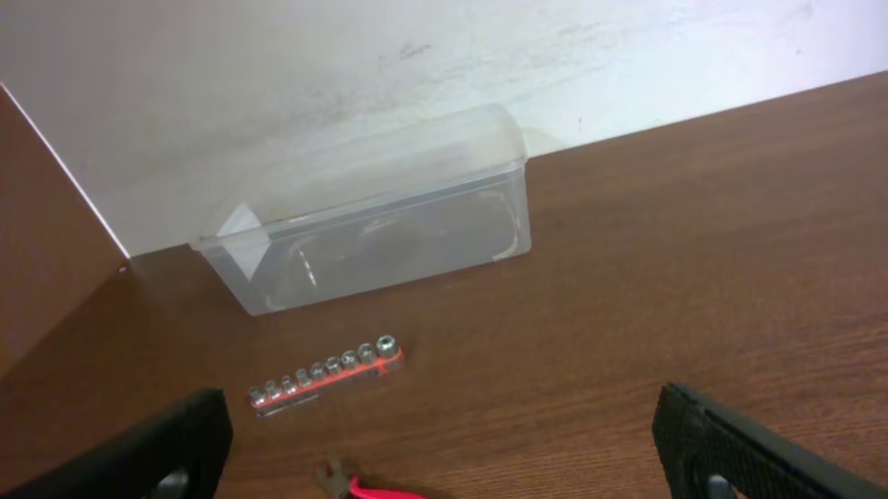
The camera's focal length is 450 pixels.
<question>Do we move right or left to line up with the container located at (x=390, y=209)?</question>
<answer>left</answer>
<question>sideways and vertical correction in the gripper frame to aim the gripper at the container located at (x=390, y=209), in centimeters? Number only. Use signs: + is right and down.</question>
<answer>(-5, 7)</answer>
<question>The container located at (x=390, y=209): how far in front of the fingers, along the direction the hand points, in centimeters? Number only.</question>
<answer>29</answer>
